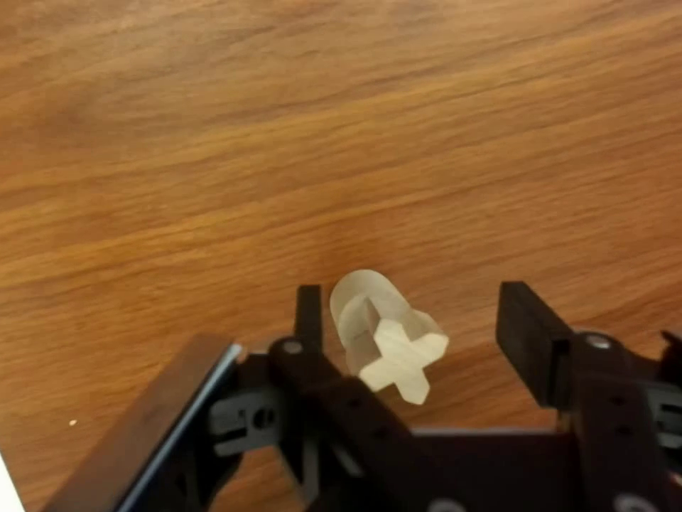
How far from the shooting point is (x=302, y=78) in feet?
0.63

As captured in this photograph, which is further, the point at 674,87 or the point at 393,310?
the point at 674,87

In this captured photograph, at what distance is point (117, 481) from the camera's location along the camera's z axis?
3.08 inches

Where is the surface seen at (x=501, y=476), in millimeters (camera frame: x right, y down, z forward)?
(25, 35, 83)

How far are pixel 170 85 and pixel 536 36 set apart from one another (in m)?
0.14

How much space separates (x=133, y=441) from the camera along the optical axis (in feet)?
0.29

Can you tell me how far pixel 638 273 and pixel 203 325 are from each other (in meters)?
0.18

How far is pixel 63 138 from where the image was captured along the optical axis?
18.7cm

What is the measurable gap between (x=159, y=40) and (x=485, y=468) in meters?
0.17

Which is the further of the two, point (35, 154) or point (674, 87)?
point (674, 87)

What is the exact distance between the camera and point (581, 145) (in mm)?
209

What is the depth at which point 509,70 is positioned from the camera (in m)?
0.20

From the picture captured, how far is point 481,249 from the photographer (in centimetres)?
21.4

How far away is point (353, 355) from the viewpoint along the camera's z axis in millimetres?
188

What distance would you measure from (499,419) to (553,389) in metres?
0.11

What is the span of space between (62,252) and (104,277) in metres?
0.02

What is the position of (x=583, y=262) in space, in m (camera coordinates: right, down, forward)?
(0.101, 0.003, 0.219)

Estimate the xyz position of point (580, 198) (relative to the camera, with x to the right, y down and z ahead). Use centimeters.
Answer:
(9.7, -2.3, 21.3)

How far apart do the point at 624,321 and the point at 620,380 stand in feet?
0.48

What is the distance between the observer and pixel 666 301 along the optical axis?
0.23 m
